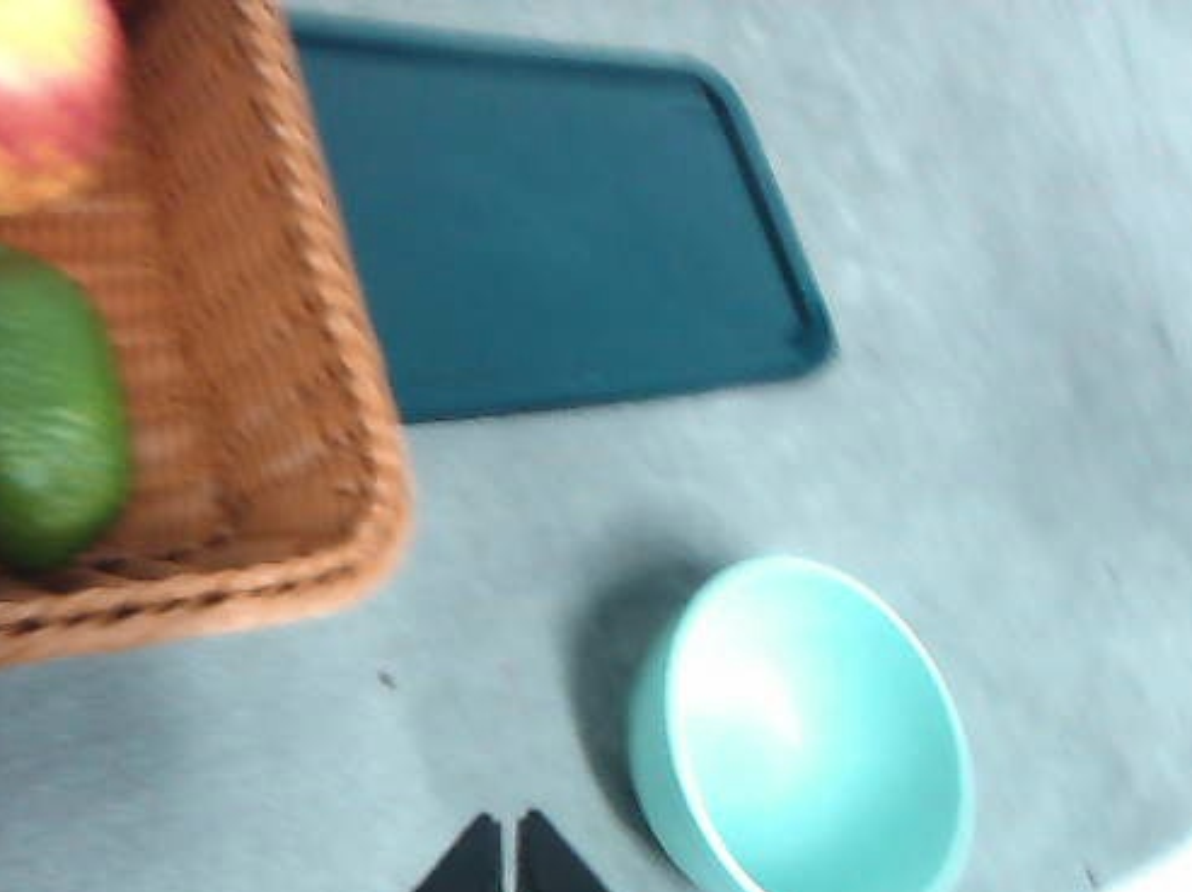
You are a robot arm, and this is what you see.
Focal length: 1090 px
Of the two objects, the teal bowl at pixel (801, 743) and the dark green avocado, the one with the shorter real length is the dark green avocado.
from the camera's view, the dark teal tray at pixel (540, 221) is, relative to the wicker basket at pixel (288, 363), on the right.
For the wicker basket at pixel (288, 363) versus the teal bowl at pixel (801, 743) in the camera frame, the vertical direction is up.
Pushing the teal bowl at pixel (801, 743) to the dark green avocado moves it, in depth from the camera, closer
